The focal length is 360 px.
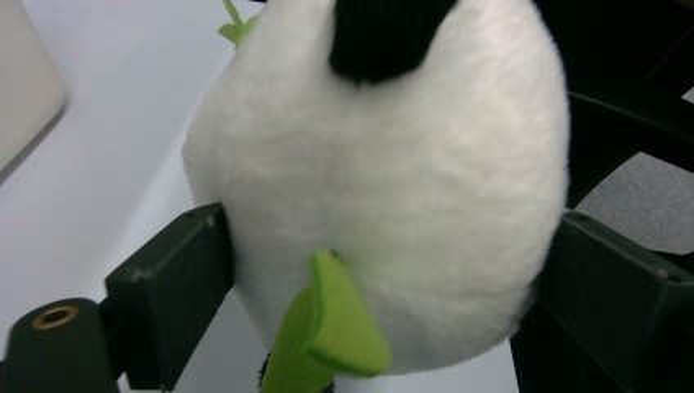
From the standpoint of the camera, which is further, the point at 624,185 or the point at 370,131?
the point at 624,185

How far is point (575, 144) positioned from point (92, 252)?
16.91 inches

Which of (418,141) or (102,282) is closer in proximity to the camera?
(418,141)

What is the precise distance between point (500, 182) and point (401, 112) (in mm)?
24

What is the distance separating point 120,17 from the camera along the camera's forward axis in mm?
335

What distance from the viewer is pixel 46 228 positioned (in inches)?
8.28

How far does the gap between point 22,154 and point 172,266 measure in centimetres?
25.2

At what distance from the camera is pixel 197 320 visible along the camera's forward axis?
0.261 feet

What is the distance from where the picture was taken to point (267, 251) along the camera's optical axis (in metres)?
0.086

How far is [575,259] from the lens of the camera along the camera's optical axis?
7.6cm

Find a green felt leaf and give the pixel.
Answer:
[331,336]

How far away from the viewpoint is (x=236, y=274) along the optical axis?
0.095m

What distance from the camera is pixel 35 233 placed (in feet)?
0.681

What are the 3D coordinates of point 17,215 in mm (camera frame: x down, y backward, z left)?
(11, -212, 199)

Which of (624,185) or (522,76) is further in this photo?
(624,185)

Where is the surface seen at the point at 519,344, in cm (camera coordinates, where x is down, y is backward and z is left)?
(13.2, -31.4, -15.4)

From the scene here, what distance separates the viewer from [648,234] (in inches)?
45.96

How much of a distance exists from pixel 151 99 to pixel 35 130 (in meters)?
0.077
